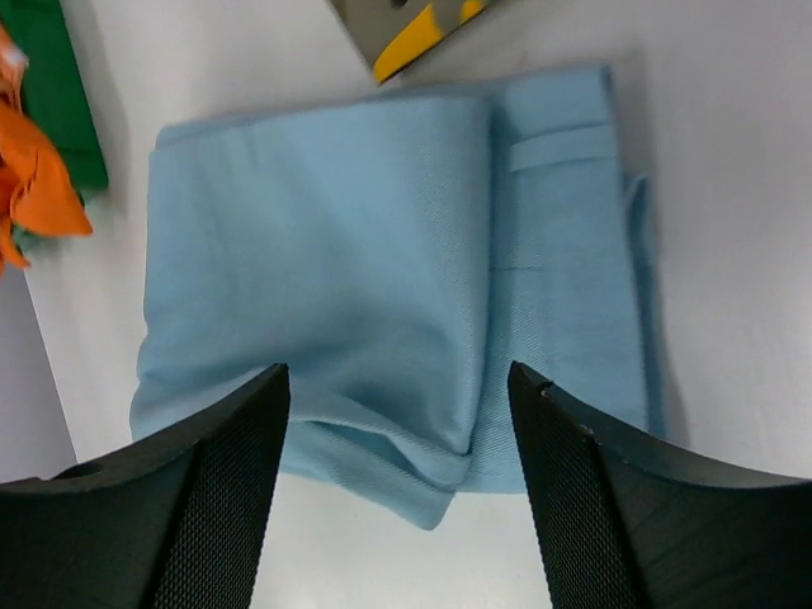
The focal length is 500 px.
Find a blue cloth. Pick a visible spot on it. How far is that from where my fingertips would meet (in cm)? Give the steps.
Where the fingertips would meet: pixel (397, 375), depth ≈ 14.9 cm
Blue cloth: pixel (407, 241), depth ≈ 27.4 cm
Ahead = object depth − fingertip depth = 27.4 − 14.9 = 12.5 cm
Right of the fingertips ≈ 0.4 cm
Down from the fingertips ≈ -5.6 cm
Distance = √(ahead² + right² + down²) = √(12.5² + 0.4² + (-5.6)²) = 13.7 cm
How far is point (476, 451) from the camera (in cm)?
26.0
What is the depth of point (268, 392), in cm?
12.6
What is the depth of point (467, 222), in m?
0.246
